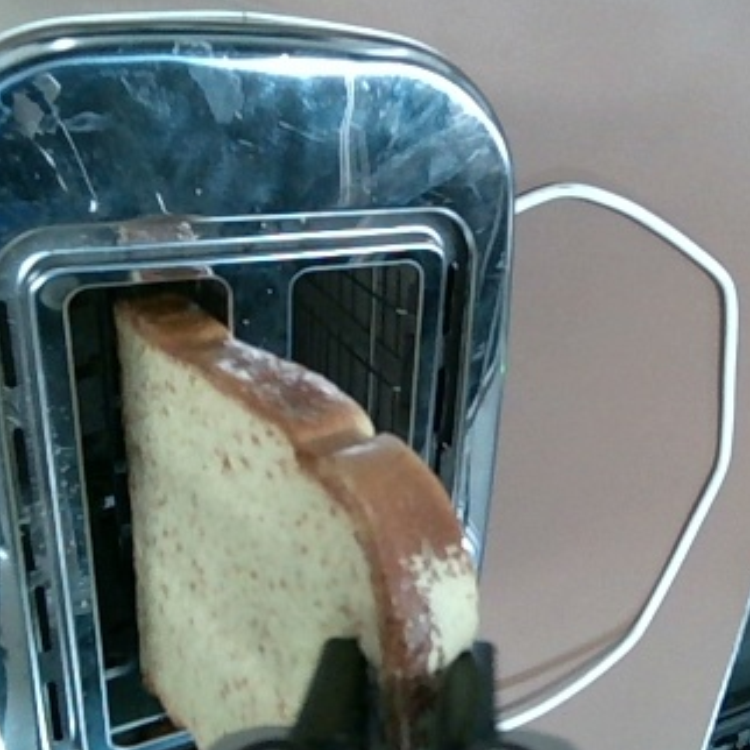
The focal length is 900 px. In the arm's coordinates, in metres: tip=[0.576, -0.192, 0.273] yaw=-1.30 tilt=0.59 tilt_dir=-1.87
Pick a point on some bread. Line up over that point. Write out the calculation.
Bread: at (269, 576)
Spot straight below the gripper: (122, 276)
Offset right in the picture ~ -0.015 m (as if seen from straight overhead; perspective puts the point's pixel right of the landing spot)
Offset up in the picture ~ 0.010 m (as if seen from straight overhead; perspective puts the point's pixel below the landing spot)
Picture right, in the arm's axes = (cos(yaw), sin(yaw)) = (cos(-1.30), sin(-1.30)) = (0.267, -0.964)
Picture up, in the arm's axes = (-sin(yaw), cos(yaw)) = (0.964, 0.267)
Move = offset right * picture right + offset up * picture up = -0.015 * (0.267, -0.964) + 0.010 * (0.964, 0.267) = (0.006, 0.017) m
Target = tip + move = (0.576, -0.192) + (0.006, 0.017) = (0.582, -0.175) m
Length of the move = sqrt(0.006**2 + 0.017**2) = 0.018 m
Lined up before moving (within 0.02 m)? 0.018 < 0.02, so yes
